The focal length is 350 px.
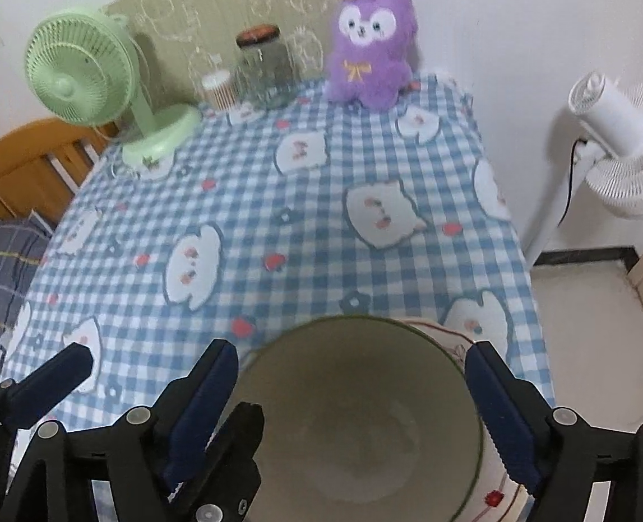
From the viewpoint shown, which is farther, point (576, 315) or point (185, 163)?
point (576, 315)

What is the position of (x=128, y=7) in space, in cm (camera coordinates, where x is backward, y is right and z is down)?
(-43.6, -37.4, -46.3)

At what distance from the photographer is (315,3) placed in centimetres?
45.9

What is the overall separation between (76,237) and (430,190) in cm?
53.7

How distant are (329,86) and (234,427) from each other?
53.2 centimetres

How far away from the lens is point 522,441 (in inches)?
2.55

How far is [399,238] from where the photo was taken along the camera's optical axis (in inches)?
13.97

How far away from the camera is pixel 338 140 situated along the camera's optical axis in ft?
1.50

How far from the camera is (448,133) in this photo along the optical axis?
0.43 m

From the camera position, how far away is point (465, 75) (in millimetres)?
544

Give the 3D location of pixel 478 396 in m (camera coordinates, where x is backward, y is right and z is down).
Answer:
(-0.094, 0.048, 0.043)

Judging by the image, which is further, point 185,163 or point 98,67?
point 185,163

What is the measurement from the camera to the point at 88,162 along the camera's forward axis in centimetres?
73.3

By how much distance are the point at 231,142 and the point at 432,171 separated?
31.3 cm

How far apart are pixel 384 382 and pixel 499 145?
0.70 metres

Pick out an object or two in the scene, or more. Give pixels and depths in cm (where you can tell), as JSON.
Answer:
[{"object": "white floor fan", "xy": [633, 149], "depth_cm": 38.5}, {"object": "wooden headboard", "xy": [28, 172]}, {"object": "olive-green bowl", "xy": [365, 440]}]

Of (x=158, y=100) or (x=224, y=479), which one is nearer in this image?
(x=224, y=479)

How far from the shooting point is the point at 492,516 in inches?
6.16
